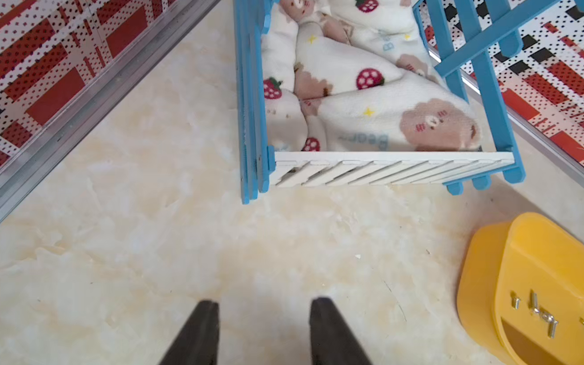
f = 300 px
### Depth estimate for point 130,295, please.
Its depth is about 287 millimetres.

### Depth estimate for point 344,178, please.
Its depth is about 343 millimetres.

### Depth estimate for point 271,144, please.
Its depth is about 307 millimetres.

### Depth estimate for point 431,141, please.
Its depth is about 326 millimetres.

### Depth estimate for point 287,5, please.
Its depth is about 343 millimetres.

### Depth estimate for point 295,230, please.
Its depth is about 357 millimetres.

